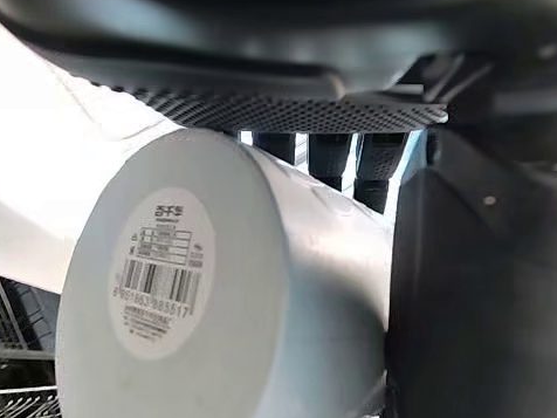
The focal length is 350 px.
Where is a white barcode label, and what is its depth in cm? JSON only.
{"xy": [163, 269], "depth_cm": 6.5}
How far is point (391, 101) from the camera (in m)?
0.063
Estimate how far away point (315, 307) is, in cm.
5.5
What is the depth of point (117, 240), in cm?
7.4
